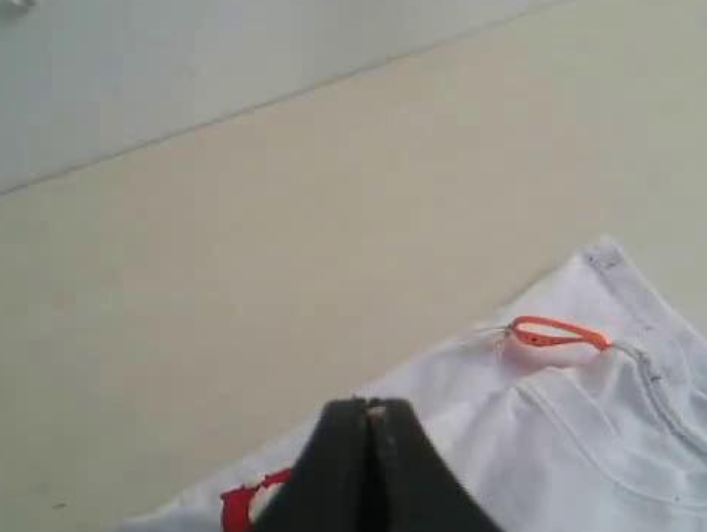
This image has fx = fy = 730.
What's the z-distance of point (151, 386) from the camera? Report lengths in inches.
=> 16.0 inches.
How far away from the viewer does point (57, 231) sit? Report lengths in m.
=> 0.473 meters.
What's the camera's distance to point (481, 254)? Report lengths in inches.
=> 18.1 inches.
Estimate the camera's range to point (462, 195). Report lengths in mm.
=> 489 millimeters.
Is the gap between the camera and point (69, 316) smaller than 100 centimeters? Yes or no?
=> Yes.
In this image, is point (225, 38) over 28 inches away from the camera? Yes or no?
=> No.
